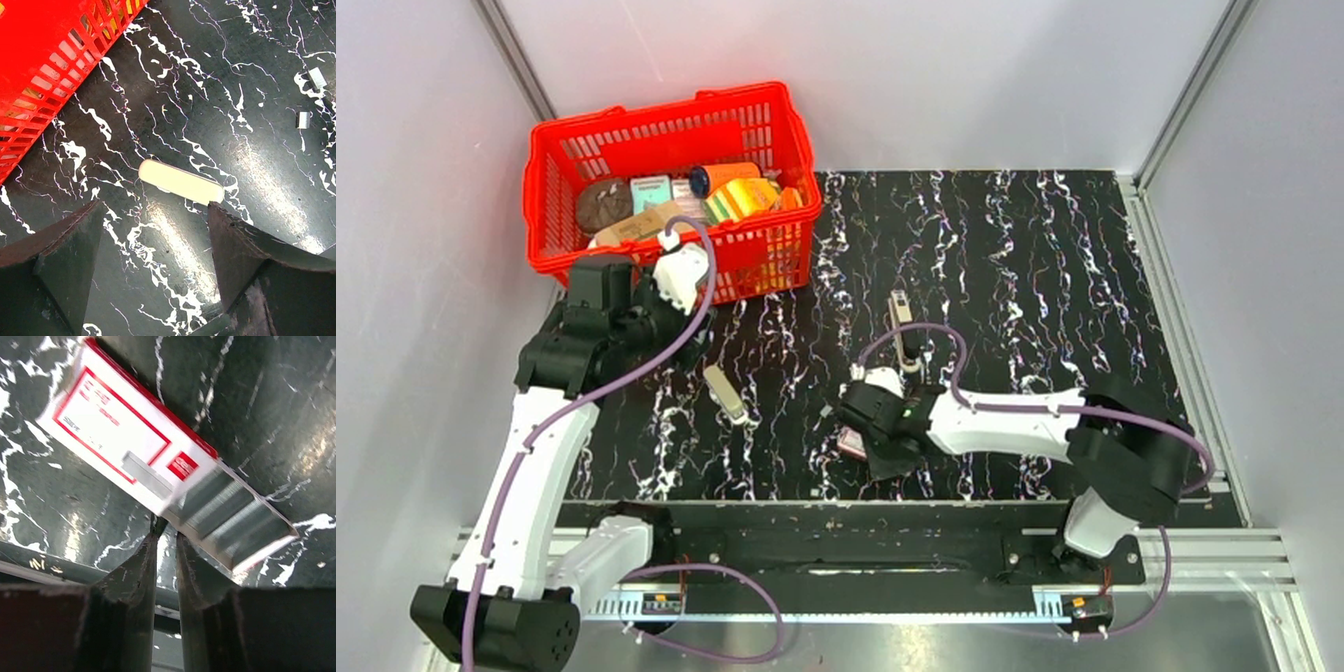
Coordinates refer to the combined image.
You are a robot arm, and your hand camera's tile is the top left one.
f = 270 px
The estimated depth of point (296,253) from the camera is 7.9 centimeters.
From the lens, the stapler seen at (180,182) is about 31.5 centimeters away.
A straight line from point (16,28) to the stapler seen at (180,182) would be 21.2 centimeters long.
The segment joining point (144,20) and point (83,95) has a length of 13.1 centimeters.
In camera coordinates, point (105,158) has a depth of 37.2 centimeters.
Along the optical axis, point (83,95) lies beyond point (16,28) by 17.1 centimeters.
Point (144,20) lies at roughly 36.8 centimeters from the camera.
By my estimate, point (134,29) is 36.9 centimeters from the camera.
